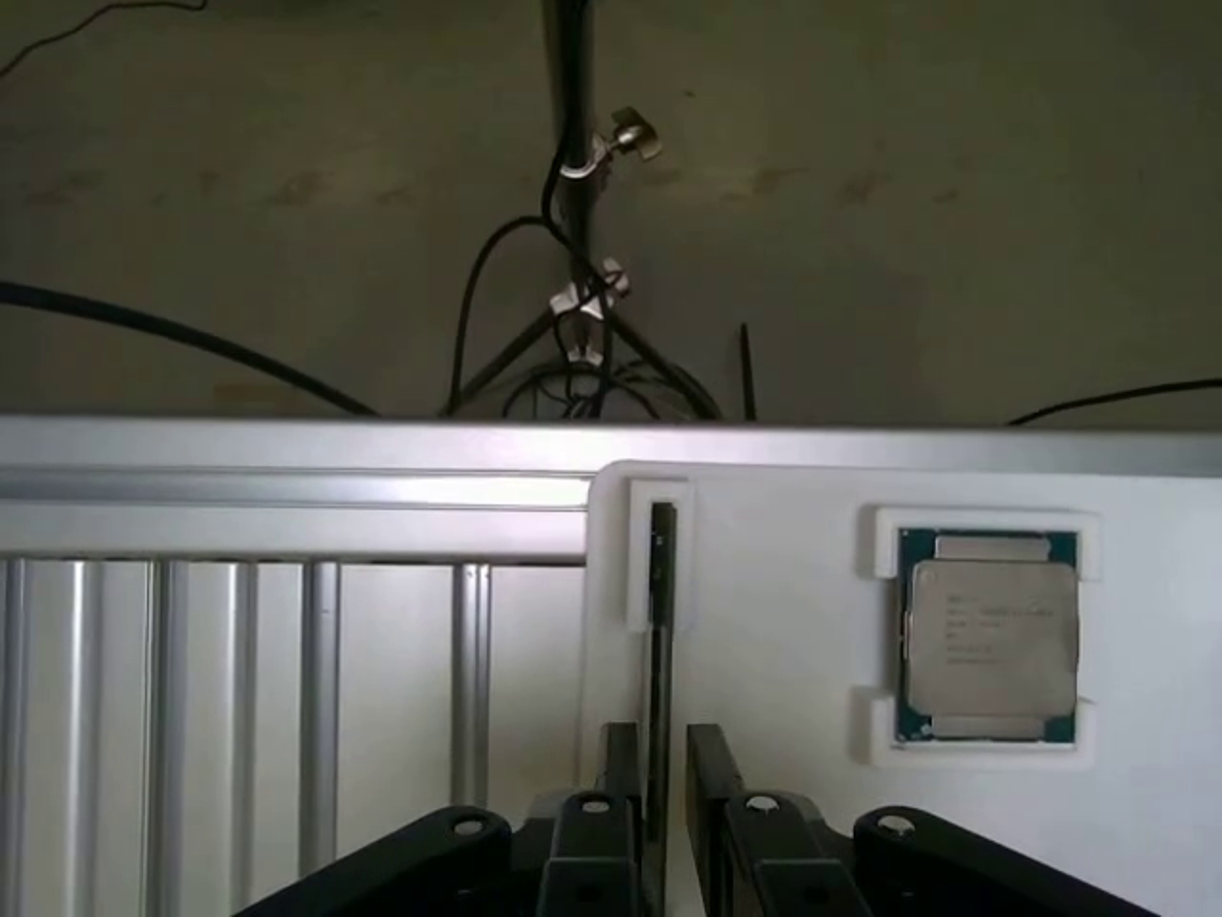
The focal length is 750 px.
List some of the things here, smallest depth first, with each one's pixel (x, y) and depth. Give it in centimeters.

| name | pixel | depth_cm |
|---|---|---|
| silver CPU processor | [991, 623] | 18.2 |
| white plastic tray | [785, 610] | 19.3 |
| black tripod stand | [575, 176] | 38.0 |

